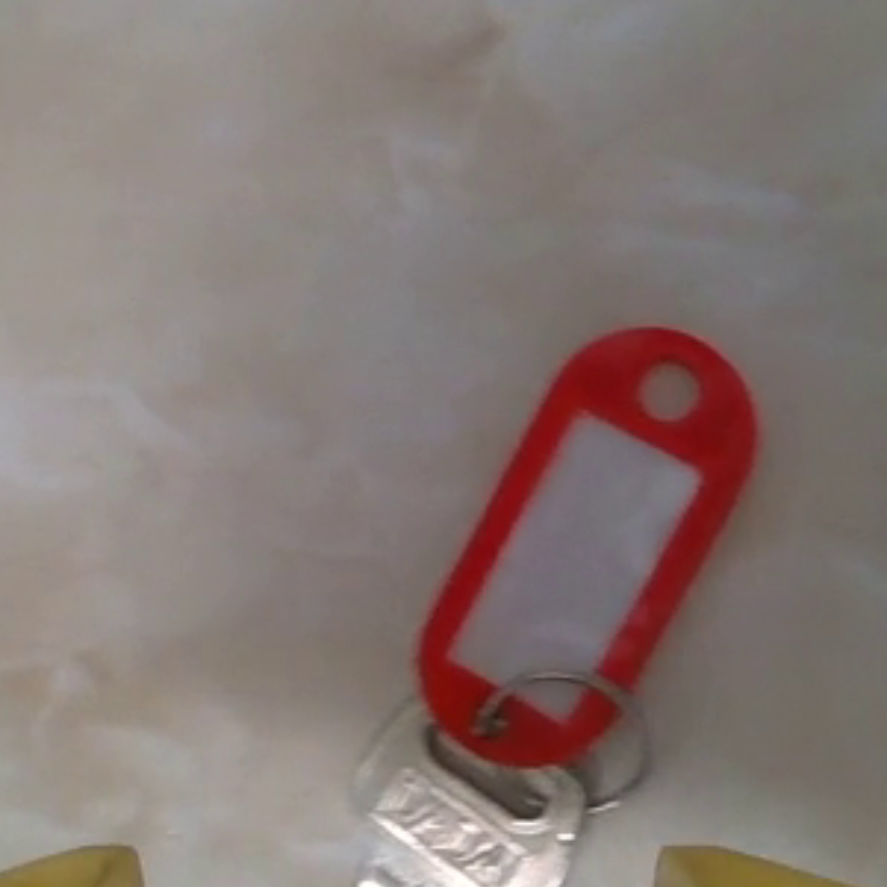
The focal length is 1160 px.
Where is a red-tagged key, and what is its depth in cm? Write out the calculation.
Position in the image: (617, 490)
Edges: (475, 747), (699, 343)
Span in pixels = sqrt((699 - 475)^2 + (747 - 343)^2) = 462 px
Physical span ≈ 4.9 cm
Depth = focal length * physical span / span in pixels = 1160 * 4.9 / 462 = 12.3 cm
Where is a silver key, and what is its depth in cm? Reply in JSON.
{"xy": [461, 859], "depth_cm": 12.8}
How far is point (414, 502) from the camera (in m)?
0.129
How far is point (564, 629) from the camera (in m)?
0.123
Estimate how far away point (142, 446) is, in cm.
13.9
